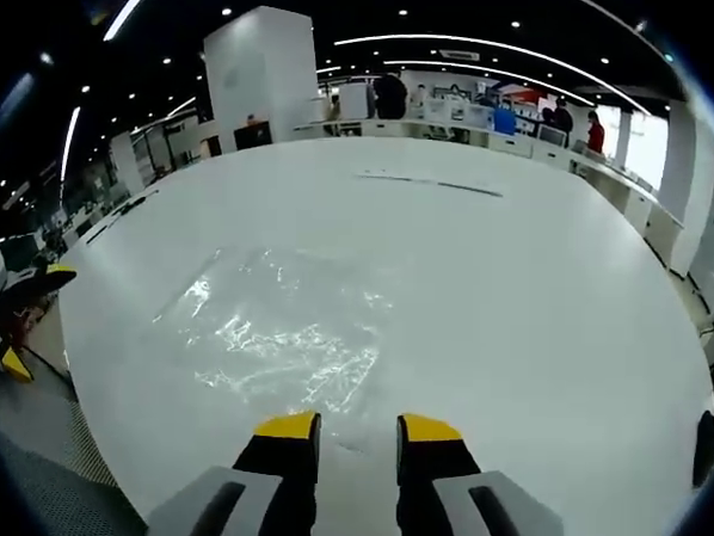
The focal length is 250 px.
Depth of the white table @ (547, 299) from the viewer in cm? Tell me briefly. The z-distance from the camera to the white table @ (547, 299) is 19.4 cm.
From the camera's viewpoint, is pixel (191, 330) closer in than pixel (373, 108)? Yes
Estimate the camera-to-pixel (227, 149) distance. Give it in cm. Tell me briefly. Along the camera's viewing axis, pixel (227, 149) is 236.7 cm out.
